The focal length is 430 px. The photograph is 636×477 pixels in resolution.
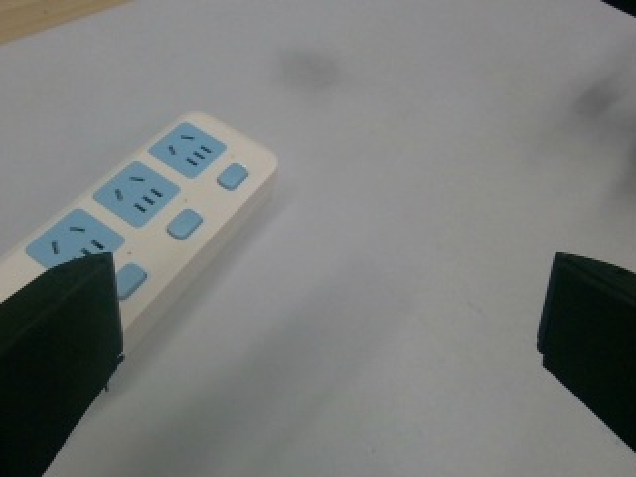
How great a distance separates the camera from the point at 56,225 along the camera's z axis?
0.20m

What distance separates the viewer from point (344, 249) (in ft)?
0.88

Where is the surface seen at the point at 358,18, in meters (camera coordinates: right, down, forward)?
(0.038, -0.209, 0.411)

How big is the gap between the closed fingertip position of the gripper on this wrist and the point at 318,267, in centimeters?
14.5

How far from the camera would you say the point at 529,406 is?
0.24m

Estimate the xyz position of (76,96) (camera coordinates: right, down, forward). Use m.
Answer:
(-0.171, -0.101, 0.291)

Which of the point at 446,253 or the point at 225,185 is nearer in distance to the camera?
the point at 225,185

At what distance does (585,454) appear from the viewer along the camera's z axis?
0.23 m

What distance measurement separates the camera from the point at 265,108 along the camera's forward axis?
32.2 centimetres

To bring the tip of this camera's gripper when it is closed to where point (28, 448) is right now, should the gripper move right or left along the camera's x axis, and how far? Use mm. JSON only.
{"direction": "left", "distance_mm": 44}

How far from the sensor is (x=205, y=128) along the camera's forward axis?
0.853 feet

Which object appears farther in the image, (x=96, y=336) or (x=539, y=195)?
(x=539, y=195)

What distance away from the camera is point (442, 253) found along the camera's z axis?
0.28 m

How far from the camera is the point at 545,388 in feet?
0.80

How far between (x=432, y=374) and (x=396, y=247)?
0.08 metres

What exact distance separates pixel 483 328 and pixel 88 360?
0.23 meters

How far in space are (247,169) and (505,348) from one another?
0.18 meters

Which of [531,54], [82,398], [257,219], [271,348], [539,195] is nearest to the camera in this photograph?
[82,398]

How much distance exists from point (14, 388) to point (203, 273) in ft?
0.61

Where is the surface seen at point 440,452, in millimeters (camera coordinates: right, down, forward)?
(60, 105, 215)

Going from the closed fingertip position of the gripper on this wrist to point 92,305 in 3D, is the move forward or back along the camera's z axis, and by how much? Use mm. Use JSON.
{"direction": "back", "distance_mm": 40}

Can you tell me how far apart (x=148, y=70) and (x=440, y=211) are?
0.24 m

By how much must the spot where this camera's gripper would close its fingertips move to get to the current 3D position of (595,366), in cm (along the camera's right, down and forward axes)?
(4.5, 1.6, -3.6)

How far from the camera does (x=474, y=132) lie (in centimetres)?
35.3

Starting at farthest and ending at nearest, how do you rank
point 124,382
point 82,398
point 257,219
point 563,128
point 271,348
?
point 563,128 > point 257,219 > point 271,348 > point 124,382 > point 82,398

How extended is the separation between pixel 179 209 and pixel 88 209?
46mm

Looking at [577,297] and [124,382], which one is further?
[124,382]
